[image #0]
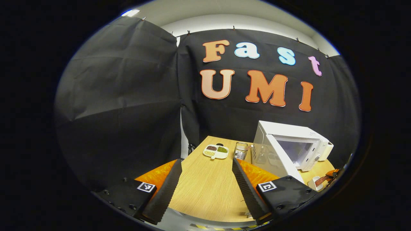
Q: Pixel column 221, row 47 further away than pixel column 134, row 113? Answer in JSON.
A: {"answer": true}
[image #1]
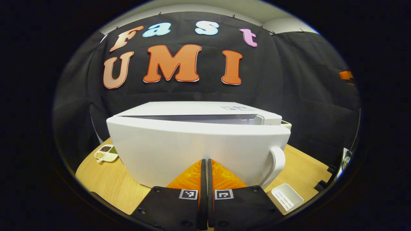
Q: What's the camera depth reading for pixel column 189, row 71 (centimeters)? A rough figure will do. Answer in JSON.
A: {"answer_cm": 58}
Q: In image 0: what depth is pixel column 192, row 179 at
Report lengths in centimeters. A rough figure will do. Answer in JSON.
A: {"answer_cm": 38}
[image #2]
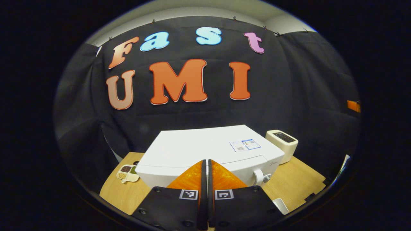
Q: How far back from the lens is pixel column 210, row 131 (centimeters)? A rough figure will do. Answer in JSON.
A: {"answer_cm": 44}
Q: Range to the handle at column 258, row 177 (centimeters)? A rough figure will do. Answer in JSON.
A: {"answer_cm": 19}
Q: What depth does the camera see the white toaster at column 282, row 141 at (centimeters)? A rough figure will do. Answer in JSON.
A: {"answer_cm": 42}
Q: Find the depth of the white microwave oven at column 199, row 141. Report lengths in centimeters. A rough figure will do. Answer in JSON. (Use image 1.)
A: {"answer_cm": 13}
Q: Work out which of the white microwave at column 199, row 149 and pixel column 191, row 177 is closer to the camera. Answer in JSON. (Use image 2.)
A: {"answer": "pixel column 191, row 177"}
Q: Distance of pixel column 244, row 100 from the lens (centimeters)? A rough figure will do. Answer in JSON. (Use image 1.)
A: {"answer_cm": 73}
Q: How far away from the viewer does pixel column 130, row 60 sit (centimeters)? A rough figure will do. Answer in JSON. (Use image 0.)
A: {"answer_cm": 47}
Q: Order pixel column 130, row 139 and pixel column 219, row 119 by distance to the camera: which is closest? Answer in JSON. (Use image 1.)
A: {"answer": "pixel column 130, row 139"}
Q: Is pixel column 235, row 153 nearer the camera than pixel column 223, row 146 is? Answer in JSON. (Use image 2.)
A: {"answer": true}
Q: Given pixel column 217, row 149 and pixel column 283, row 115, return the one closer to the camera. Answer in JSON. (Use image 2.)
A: {"answer": "pixel column 217, row 149"}
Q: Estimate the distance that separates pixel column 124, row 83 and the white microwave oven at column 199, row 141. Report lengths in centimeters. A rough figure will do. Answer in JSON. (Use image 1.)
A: {"answer_cm": 74}
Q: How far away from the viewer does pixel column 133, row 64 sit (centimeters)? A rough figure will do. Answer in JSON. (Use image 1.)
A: {"answer_cm": 48}
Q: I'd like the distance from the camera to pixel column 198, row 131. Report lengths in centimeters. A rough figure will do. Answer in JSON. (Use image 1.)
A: {"answer_cm": 13}
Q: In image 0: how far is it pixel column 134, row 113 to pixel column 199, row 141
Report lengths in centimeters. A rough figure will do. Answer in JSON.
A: {"answer_cm": 86}
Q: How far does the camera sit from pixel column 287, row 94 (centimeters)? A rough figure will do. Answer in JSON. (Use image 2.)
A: {"answer_cm": 70}
